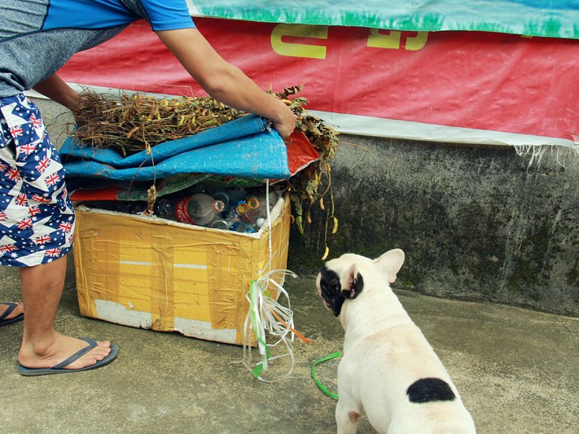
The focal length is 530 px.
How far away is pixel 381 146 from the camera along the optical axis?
10.8 feet

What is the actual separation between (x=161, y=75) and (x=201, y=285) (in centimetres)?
145

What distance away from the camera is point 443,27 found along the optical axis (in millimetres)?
2911

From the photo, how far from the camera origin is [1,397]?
2365mm

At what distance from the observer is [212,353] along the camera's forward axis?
275cm

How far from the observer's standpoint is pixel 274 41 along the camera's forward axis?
10.6 ft

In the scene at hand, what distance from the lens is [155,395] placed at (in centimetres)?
243

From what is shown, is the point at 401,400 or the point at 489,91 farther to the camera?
the point at 489,91

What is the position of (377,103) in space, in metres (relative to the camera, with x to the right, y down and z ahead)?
(0.53, -0.69, 3.19)

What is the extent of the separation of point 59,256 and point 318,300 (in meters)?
1.57

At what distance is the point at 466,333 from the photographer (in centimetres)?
307

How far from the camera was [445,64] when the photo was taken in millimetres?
3050

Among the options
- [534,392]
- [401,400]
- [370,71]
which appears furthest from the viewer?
[370,71]

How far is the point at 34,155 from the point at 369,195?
1.97 m

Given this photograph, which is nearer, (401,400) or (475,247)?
(401,400)

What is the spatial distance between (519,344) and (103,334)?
230cm

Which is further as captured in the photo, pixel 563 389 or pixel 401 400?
pixel 563 389

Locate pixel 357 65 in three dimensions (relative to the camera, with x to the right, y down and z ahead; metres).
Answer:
(0.41, -0.90, 3.16)

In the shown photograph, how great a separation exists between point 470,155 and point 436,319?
1.01 metres

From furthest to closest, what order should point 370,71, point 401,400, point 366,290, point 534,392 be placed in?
point 370,71, point 534,392, point 366,290, point 401,400

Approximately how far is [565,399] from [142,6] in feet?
8.57

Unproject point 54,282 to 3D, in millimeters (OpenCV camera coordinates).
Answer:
(-1056, 297, 2428)

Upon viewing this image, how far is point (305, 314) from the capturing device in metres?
3.17
